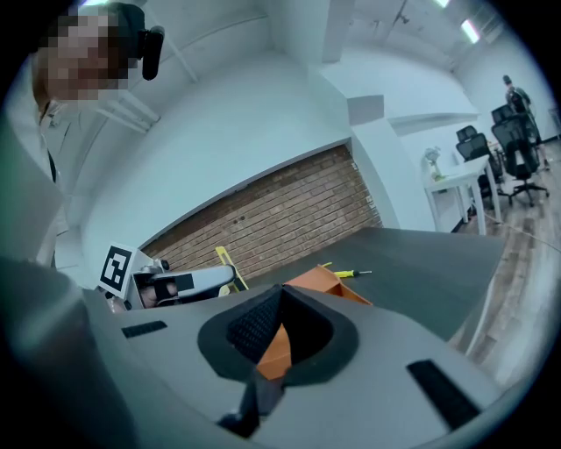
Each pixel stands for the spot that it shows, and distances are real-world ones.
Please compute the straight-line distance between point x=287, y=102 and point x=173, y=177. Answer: Best guess: 1.201 m.
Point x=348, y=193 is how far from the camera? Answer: It's roughly 1.007 m from the lens.
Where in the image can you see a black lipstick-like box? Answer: I don't see any black lipstick-like box in this image.
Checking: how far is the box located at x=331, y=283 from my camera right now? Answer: Maybe 0.305 m.
